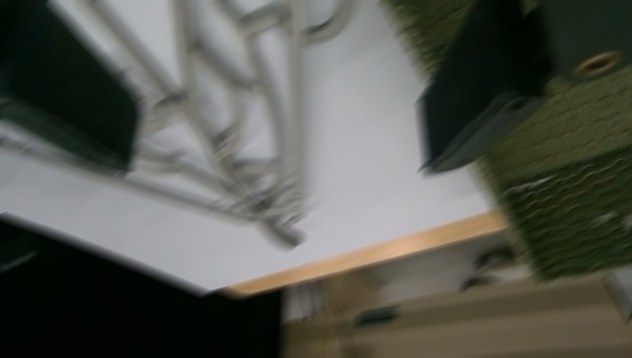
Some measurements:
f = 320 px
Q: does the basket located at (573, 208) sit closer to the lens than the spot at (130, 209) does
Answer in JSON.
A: {"result": true}
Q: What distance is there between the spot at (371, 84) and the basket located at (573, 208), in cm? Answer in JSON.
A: {"result_cm": 24.0}
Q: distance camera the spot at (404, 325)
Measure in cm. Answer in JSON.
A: {"result_cm": 148.9}
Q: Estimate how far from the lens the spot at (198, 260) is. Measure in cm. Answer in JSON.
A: {"result_cm": 58.7}
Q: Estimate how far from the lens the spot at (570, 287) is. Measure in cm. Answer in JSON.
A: {"result_cm": 113.7}
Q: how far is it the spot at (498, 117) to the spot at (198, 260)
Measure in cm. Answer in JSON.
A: {"result_cm": 60.1}
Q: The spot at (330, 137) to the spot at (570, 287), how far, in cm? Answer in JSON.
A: {"result_cm": 127.0}
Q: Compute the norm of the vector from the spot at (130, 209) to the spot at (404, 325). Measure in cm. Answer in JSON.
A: {"result_cm": 138.3}
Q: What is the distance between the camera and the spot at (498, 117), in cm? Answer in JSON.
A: {"result_cm": 6.5}
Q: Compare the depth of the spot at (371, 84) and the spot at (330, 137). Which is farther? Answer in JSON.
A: {"result": "spot at (330, 137)"}
